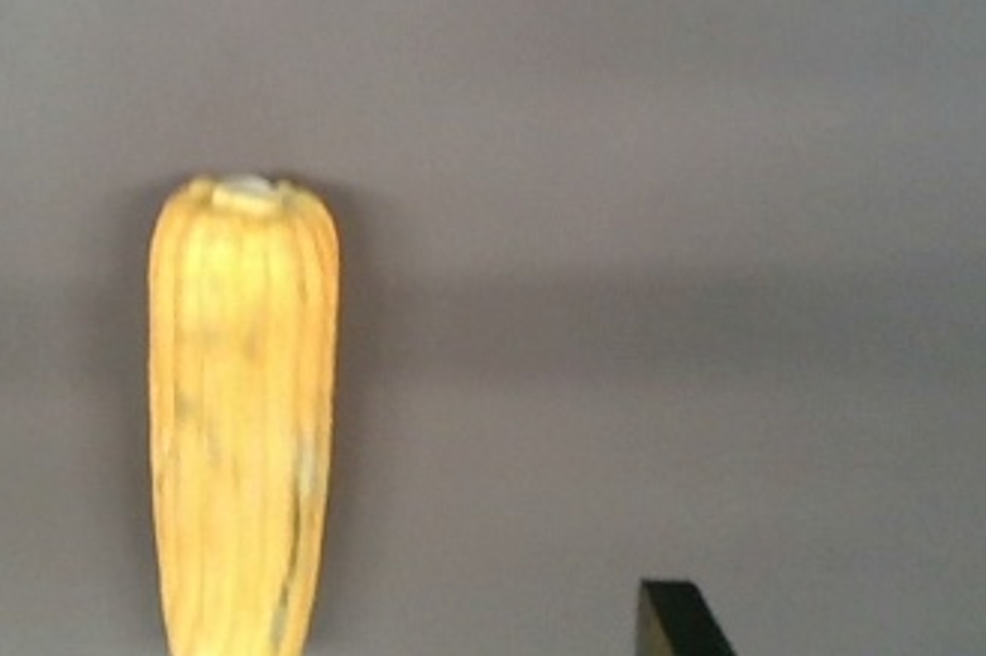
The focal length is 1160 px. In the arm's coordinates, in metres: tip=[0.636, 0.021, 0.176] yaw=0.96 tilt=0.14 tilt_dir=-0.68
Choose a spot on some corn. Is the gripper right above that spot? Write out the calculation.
Corn: pixel (244, 262)
Spot straight below the gripper: (339, 276)
Error right in the image ≈ -0.024 m
Error up in the image ≈ 0.008 m
Image right, in the arm's axes = (cos(yaw), sin(yaw)) = (cos(0.96), sin(0.96)) = (0.574, 0.819)
Image up, in the arm's axes = (-sin(yaw), cos(yaw)) = (-0.819, 0.574)
Move = error right × image right + error up × image up = -0.024 × (0.574, 0.819) + 0.008 × (-0.819, 0.574) = (-0.020, -0.015) m
New position = tip + move = (0.636, 0.021) + (-0.020, -0.015) = (0.616, 0.006) m
Distance to move = √((-0.020)² + (-0.015)²) = 0.025 m
Lined up (within 0.02 m)? 0.025 ≥ 0.02, so no
